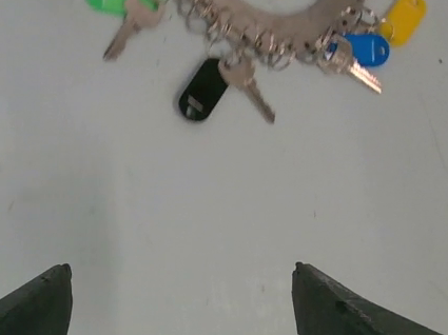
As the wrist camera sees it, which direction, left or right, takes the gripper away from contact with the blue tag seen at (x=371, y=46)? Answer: Left.
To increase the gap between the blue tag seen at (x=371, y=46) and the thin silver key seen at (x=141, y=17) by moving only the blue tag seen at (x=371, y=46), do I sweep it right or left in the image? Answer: Right.
